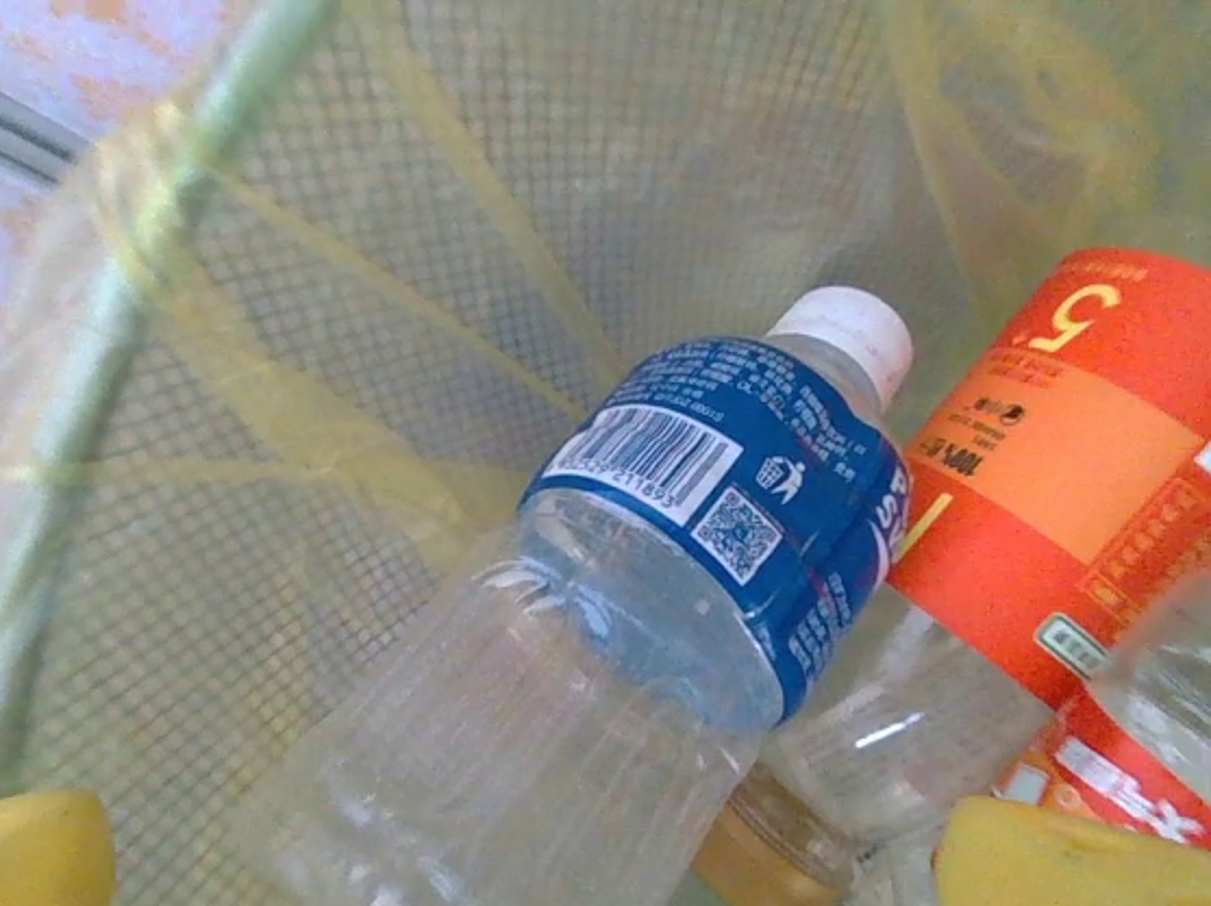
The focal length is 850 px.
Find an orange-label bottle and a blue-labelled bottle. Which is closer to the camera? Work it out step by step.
Orange-label bottle: pixel (1064, 461), depth ≈ 15.1 cm
Blue-labelled bottle: pixel (488, 824), depth ≈ 11.7 cm
Comparison: 11.7 < 15.1
Closer to the camera: blue-labelled bottle
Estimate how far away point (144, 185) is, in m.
0.111
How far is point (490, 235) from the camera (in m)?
0.138
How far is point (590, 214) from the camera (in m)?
0.144
